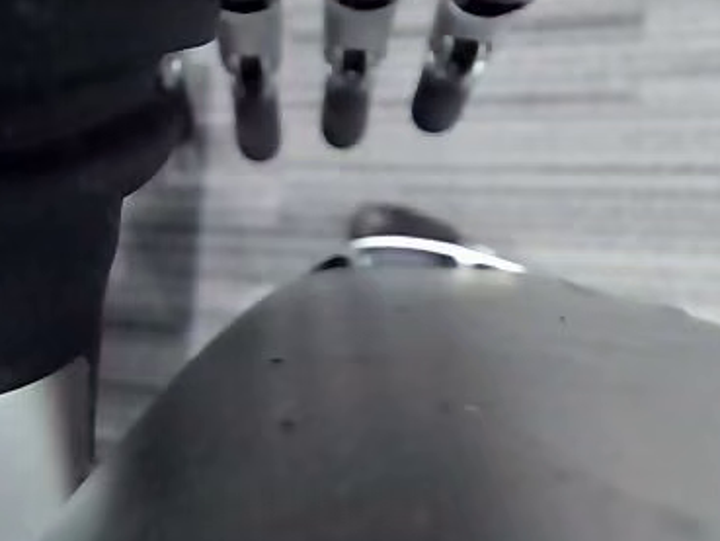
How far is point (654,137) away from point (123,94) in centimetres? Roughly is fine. Approx. 56 cm
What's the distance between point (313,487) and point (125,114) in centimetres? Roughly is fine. Approx. 6 cm
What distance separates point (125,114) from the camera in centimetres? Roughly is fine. Approx. 8 cm
